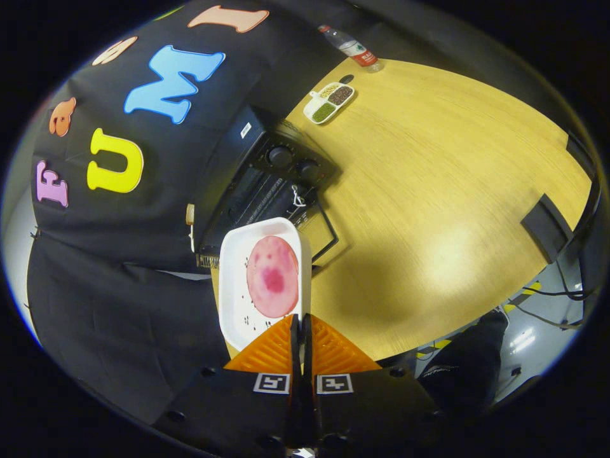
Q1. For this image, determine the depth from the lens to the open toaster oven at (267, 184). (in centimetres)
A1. 36

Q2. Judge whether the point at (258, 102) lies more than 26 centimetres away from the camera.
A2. Yes

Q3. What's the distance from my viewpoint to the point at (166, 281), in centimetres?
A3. 79

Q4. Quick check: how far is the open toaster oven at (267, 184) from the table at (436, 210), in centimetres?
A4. 29

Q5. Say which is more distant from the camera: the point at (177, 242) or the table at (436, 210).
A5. point at (177, 242)

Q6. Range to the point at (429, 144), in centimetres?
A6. 26

